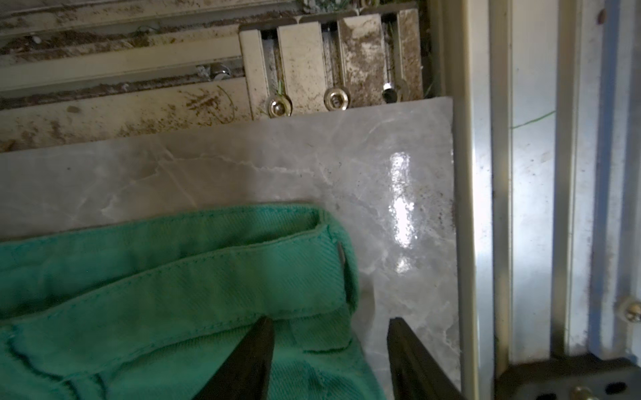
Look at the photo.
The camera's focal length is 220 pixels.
Which object lies further away from the lens, the spot at x=473, y=347 or the spot at x=325, y=225?
[A] the spot at x=325, y=225
[B] the spot at x=473, y=347
-> [B]
Taking 7 cm as the threshold, is the spot at x=567, y=210 beyond it from the camera?
[A] No
[B] Yes
-> [B]
Please tell me the depth of the spot at x=194, y=80 as seen from the camera.
[A] 7.4 cm
[B] 3.4 cm
[C] 11.0 cm
[D] 5.0 cm
-> [C]
camera to the spot at x=143, y=309 distance pls
[A] 9.1 cm
[B] 19.3 cm
-> [A]
how far is it the spot at x=188, y=333 to the spot at x=567, y=210
[A] 26.1 cm
[B] 17.7 cm
-> [B]
How far away from the viewer does the spot at x=590, y=54 sit?
[A] 9.6 cm
[B] 6.0 cm
[C] 3.8 cm
[D] 2.3 cm
-> [A]
Tell me how far into the scene the spot at x=188, y=333 sits, measured from the camera.
[A] 4.2 cm
[B] 9.2 cm
-> [B]
From the spot at x=143, y=309, how far is the spot at x=590, y=54?
[A] 39.6 cm
[B] 21.3 cm
-> [B]
